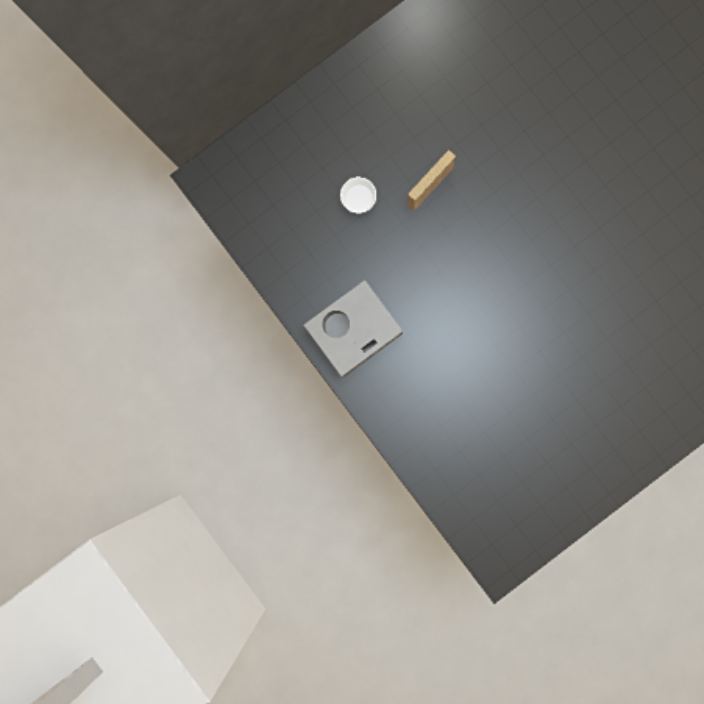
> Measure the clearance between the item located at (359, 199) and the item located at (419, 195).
5.3 cm.
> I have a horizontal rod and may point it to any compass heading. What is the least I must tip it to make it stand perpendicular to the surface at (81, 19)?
0 deg.
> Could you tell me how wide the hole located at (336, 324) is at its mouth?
4.5 cm.
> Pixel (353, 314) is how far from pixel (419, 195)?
21.9 cm.
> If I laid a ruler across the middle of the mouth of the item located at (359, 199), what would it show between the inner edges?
5.7 cm.
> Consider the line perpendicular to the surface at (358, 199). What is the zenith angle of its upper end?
1 deg.
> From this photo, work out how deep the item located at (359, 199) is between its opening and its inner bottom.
1.7 cm.
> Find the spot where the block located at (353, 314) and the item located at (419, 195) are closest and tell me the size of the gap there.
15.1 cm.
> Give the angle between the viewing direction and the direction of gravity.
5 deg.
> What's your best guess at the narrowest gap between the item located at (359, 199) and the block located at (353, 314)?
11.8 cm.
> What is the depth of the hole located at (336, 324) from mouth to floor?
4.0 cm.
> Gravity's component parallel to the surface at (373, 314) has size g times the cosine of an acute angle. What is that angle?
90 deg.
